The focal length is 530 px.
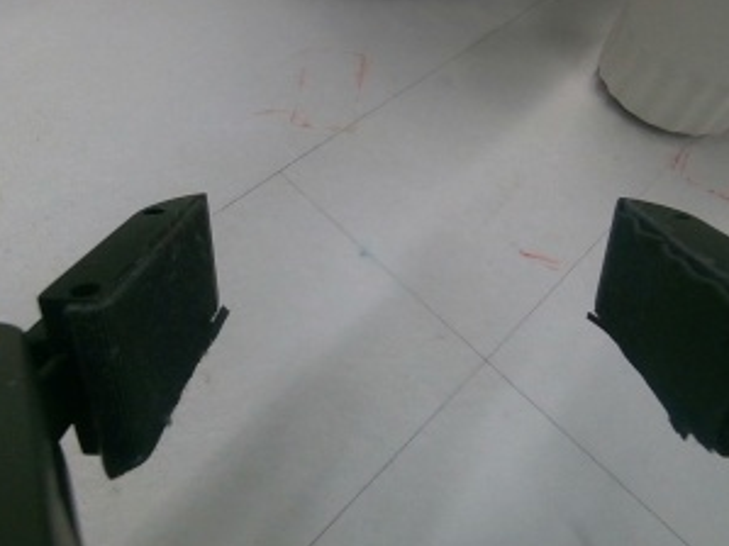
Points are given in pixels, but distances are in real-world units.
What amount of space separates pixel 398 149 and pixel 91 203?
4.11 inches

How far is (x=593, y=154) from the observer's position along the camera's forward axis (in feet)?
0.650

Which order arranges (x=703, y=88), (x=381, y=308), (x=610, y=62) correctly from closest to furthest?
1. (x=381, y=308)
2. (x=703, y=88)
3. (x=610, y=62)

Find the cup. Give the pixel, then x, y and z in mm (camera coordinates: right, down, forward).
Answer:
(713,59), at (115, -70, 171)

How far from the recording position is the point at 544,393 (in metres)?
0.150

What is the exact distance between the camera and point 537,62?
220 mm

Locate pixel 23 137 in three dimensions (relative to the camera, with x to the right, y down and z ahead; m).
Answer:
(-0.116, -0.046, 0.181)

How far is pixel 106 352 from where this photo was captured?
0.073 meters

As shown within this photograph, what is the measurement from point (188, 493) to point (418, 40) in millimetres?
188

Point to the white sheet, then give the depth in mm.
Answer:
(369, 145), 192 mm

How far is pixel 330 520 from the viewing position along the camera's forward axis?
0.129 m

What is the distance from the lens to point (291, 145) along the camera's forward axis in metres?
0.189

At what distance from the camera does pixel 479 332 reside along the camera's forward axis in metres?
0.158

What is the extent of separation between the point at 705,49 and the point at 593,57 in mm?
60

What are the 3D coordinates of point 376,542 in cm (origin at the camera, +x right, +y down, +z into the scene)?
(0.3, 6.5, 12.7)

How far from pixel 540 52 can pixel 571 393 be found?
5.82 inches

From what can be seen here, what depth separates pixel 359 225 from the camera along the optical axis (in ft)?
0.571

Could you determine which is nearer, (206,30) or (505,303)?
(505,303)

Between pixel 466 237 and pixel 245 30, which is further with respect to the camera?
pixel 245 30
